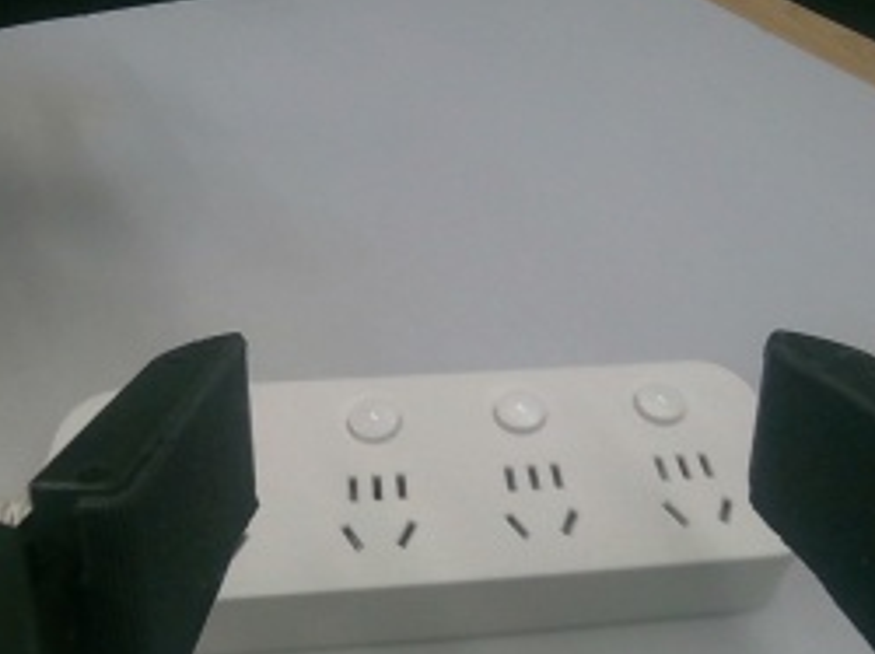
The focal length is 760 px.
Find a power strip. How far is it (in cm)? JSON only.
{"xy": [470, 491], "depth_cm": 20.3}
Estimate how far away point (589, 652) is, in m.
0.206
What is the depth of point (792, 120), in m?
0.412
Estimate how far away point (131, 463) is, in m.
0.069
